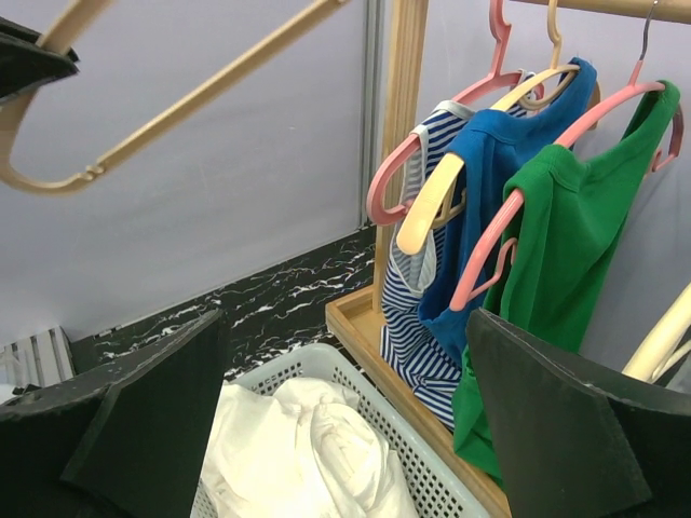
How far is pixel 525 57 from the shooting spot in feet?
2.090

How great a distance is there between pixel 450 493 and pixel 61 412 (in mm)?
497

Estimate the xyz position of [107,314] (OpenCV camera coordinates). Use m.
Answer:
(-0.485, 0.102, 0.839)

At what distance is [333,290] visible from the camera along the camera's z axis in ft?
2.920

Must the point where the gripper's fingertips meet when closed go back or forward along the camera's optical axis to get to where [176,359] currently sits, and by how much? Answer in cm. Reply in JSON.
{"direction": "back", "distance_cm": 4.4}

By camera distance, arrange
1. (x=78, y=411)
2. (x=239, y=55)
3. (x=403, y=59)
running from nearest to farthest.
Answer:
(x=78, y=411) → (x=403, y=59) → (x=239, y=55)

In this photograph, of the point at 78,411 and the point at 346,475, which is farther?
the point at 346,475

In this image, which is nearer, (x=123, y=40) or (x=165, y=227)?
(x=123, y=40)

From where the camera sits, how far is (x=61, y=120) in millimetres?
640

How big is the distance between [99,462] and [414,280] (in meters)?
0.385

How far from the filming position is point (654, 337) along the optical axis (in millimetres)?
206

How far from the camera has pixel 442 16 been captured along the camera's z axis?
2.397 feet

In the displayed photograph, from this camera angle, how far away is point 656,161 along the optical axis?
471 millimetres

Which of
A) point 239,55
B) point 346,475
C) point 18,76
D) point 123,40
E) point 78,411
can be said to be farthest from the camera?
point 239,55

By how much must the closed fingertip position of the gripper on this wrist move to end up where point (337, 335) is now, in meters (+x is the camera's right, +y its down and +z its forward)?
(-0.021, 0.112, 0.628)

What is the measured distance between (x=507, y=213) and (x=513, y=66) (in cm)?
47.8

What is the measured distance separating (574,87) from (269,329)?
61.4cm

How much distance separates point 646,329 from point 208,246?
0.813 meters

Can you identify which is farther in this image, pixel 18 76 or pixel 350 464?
pixel 350 464

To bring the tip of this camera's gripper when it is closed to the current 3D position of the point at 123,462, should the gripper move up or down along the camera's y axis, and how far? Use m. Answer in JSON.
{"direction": "down", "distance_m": 0.019}

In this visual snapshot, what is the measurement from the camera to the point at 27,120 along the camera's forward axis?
0.616m

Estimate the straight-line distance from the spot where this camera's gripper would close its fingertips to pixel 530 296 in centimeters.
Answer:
27.1

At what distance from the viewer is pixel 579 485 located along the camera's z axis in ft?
0.253

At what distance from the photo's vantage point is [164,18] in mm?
651

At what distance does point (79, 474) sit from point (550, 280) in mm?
417

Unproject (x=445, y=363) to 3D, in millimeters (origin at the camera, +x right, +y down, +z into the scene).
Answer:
(126, 131, 558)

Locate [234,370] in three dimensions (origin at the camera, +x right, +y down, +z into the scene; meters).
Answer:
(-0.198, 0.184, 0.725)
